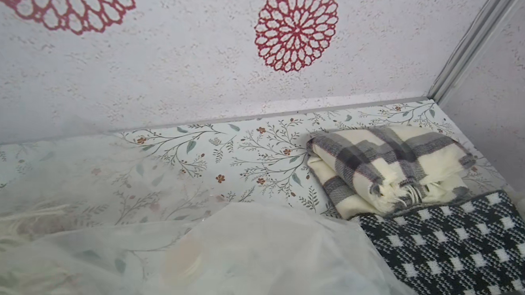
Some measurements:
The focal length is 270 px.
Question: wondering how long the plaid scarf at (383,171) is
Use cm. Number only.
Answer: 27.5

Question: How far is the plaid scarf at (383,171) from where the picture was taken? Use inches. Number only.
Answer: 17.0

